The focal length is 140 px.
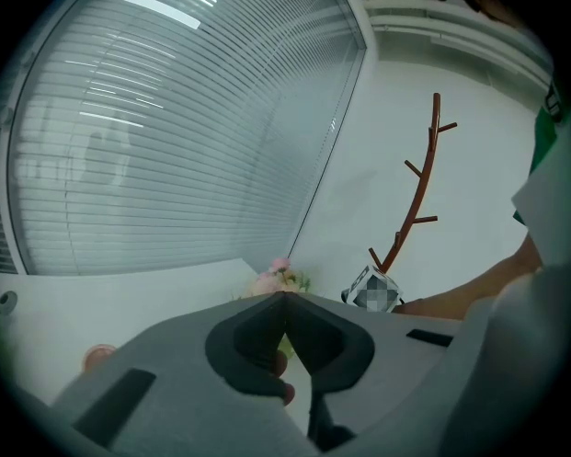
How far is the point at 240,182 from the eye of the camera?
41.0cm

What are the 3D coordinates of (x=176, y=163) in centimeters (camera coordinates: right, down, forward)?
(-25.5, -15.1, 25.4)

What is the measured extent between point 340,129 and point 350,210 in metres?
0.478

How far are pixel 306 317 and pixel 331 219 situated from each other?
720mm

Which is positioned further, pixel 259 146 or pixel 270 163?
pixel 270 163

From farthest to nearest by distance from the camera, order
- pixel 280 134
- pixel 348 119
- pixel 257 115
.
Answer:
pixel 348 119, pixel 280 134, pixel 257 115

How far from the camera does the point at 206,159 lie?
0.303 metres

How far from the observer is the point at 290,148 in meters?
0.490

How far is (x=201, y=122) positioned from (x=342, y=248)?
2.613 feet

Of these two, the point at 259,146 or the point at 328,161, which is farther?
the point at 328,161

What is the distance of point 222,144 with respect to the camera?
0.315m

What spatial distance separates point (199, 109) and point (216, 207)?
0.266 metres

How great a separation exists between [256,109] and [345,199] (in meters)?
0.592

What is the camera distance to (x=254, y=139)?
37.1 cm

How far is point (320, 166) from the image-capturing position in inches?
27.60

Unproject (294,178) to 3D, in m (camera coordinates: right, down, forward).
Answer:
(0.041, -0.222, 0.595)

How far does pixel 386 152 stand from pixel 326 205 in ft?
1.471

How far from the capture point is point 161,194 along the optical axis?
0.848ft

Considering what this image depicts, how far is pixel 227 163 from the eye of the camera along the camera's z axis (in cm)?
35.1

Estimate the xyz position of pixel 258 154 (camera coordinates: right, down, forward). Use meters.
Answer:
(-0.086, -0.237, 0.410)

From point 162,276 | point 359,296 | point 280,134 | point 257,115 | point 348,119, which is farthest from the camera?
point 348,119

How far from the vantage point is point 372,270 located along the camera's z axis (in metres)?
0.195

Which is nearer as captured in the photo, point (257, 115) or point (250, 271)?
point (257, 115)
